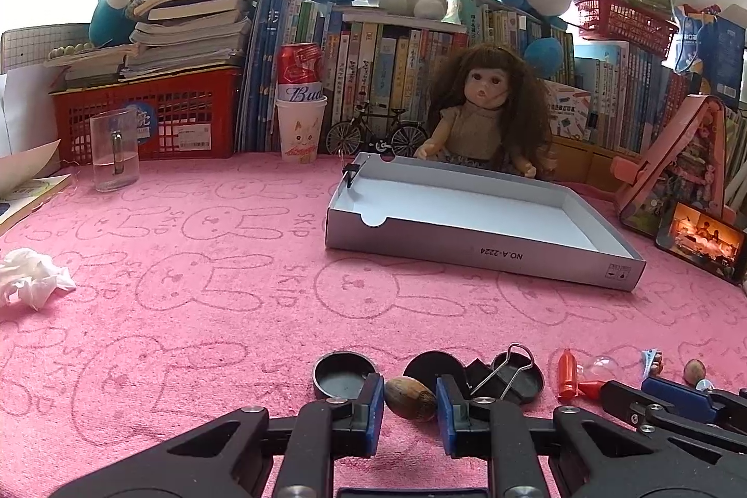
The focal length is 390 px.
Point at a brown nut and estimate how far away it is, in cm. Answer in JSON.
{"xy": [411, 397], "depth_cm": 14.9}
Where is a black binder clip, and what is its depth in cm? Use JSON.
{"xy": [512, 376], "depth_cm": 20.6}
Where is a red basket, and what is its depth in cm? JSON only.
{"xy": [151, 116], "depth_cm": 48.8}
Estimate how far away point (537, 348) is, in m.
0.251
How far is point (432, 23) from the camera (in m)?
0.532
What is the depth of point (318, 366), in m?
0.194
